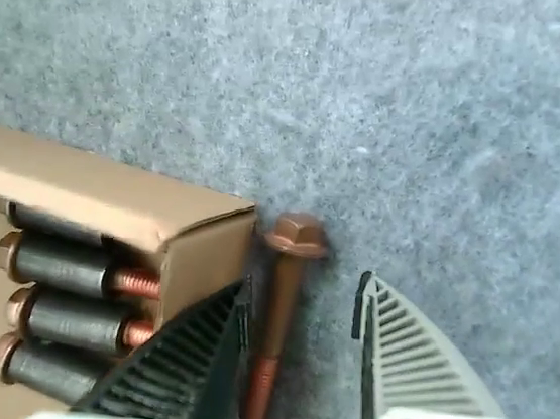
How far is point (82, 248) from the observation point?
0.16 m

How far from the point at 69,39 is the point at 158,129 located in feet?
0.15

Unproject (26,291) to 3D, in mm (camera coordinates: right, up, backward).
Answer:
(-89, -29, -160)

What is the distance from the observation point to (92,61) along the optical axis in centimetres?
16.3

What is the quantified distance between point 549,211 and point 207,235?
10.1 cm

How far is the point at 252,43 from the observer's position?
15.1cm

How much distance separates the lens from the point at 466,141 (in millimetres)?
140

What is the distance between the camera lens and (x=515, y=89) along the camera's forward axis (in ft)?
0.45

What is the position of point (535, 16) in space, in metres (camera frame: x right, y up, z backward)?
(0.073, 0.055, -0.133)

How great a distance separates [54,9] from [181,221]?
110 mm

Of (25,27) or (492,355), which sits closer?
(492,355)

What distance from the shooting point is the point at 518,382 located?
0.468 feet

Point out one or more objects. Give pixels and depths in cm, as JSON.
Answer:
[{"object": "bolt", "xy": [276, 313], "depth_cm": 14.8}]

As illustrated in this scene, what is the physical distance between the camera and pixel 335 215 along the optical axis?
150 mm

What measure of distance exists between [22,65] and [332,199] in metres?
0.12

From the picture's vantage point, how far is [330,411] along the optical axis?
0.16 metres

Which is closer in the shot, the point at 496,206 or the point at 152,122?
the point at 496,206
